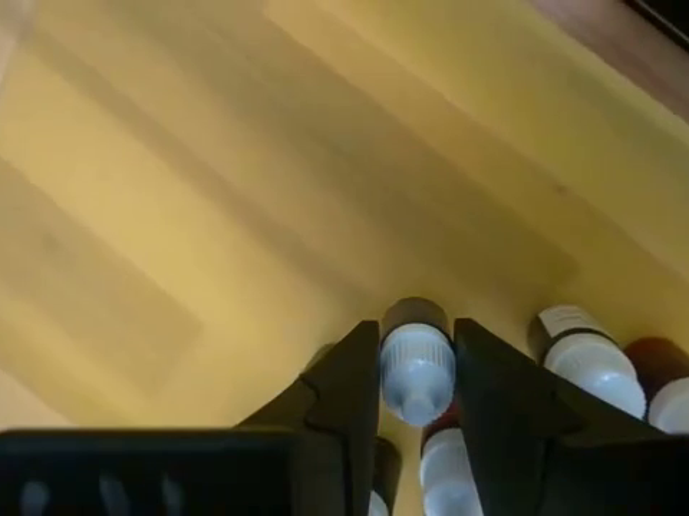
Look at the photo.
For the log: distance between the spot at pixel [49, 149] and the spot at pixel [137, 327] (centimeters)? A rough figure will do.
The distance of the spot at pixel [49, 149] from the spot at pixel [137, 327] is about 6cm.
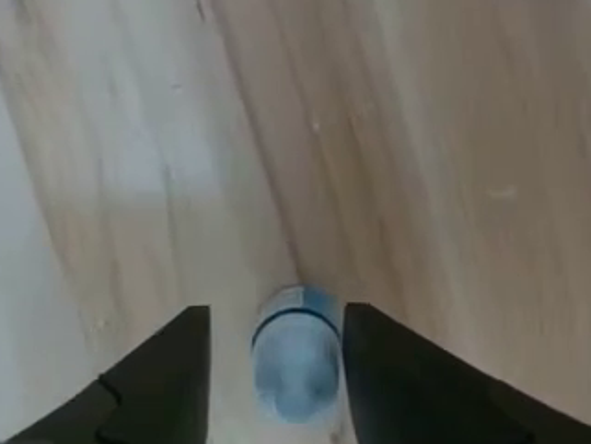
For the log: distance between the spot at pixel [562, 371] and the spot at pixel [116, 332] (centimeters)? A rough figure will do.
The distance of the spot at pixel [562, 371] from the spot at pixel [116, 332] is about 11cm.
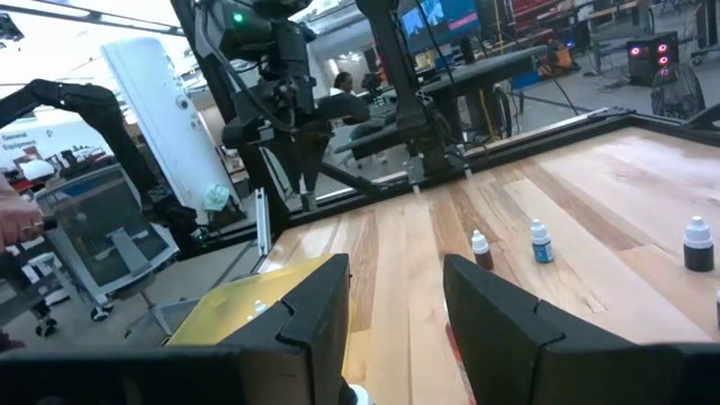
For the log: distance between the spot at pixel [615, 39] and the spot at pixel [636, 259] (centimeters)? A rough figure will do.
The distance of the spot at pixel [615, 39] from the spot at pixel [636, 259] is about 435cm.
